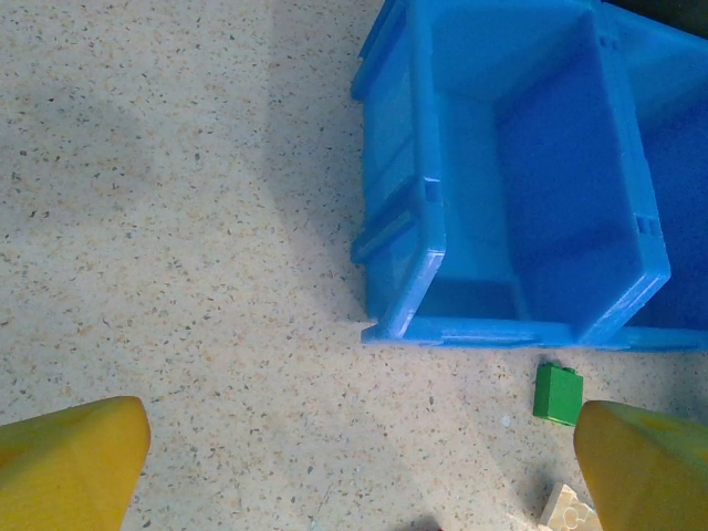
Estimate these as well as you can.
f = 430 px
### Let's figure out how wide the green lego is. (in millimeters) Return JSON.
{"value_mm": 36}

